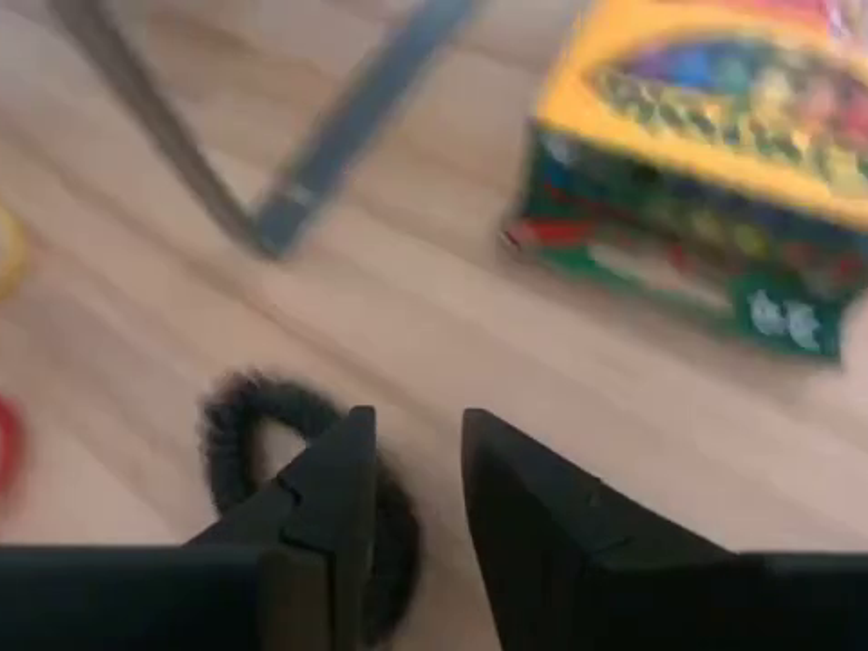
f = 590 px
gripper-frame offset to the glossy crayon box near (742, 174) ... 5.5 cm to the right; 4.5 cm up; 1.2 cm forward
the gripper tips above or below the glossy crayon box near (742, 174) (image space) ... below
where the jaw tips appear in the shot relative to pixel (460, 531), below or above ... above
